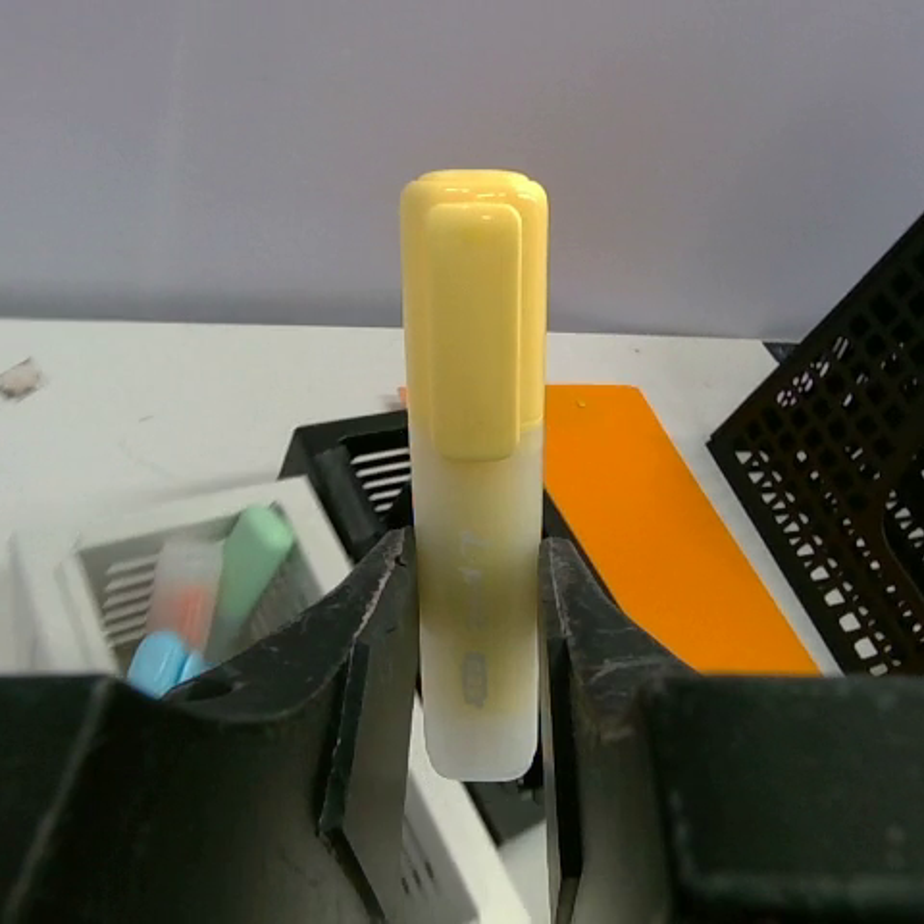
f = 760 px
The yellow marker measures 2 cm across.
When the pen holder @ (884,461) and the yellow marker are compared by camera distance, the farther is the pen holder.
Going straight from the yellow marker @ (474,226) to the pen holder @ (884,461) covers 51 cm.
